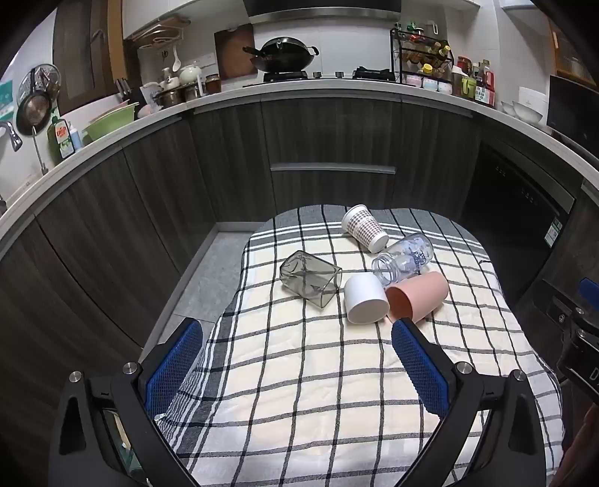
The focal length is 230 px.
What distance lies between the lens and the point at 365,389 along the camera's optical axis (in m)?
0.277

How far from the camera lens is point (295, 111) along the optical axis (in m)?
0.840

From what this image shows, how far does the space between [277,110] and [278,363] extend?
0.942m

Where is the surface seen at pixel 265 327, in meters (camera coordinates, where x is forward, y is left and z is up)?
(0.370, 0.054, -0.121)

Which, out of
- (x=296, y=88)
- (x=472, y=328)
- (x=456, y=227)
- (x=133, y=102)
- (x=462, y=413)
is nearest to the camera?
(x=462, y=413)

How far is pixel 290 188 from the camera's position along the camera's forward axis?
1113 mm

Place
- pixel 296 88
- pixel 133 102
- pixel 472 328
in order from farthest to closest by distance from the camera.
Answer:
pixel 133 102
pixel 296 88
pixel 472 328

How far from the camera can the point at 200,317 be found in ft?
3.147

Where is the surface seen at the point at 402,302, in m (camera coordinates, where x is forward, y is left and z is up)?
(0.348, -0.173, -0.080)

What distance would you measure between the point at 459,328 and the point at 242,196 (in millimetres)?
1128

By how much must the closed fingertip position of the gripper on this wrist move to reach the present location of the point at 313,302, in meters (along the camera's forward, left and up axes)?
(0.256, -0.027, -0.047)

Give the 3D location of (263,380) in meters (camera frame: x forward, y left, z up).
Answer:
(0.299, 0.051, -0.184)

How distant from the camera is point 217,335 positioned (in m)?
0.359

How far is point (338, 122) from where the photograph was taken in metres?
0.849

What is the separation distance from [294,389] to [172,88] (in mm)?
1724

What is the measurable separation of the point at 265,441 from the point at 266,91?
3.504 ft

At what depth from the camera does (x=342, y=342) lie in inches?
13.32

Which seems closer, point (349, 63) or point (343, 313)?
point (343, 313)

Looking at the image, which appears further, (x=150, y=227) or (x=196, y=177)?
(x=196, y=177)

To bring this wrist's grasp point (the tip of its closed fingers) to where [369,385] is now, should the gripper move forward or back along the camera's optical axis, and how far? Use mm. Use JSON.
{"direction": "forward", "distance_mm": 149}

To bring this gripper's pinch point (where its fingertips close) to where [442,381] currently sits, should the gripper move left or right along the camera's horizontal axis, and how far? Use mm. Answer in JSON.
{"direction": "right", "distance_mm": 48}

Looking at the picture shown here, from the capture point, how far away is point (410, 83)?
85.1 cm

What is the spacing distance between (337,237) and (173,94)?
148.7 centimetres

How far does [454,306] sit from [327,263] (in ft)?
0.862

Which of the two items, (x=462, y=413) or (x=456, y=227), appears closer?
(x=462, y=413)

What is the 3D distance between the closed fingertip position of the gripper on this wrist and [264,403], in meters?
0.229

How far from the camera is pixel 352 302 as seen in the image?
333mm
